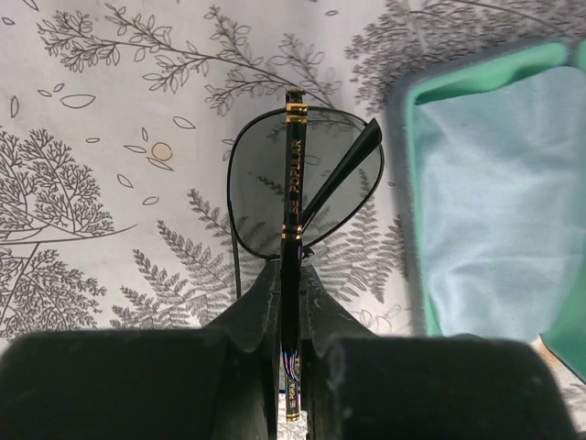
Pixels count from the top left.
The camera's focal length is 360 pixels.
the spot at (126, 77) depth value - 12.3 centimetres.
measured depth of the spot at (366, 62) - 13.5 centimetres.
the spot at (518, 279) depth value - 17.3 centimetres.
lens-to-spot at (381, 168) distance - 15.6 centimetres.
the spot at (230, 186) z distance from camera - 14.8 centimetres.
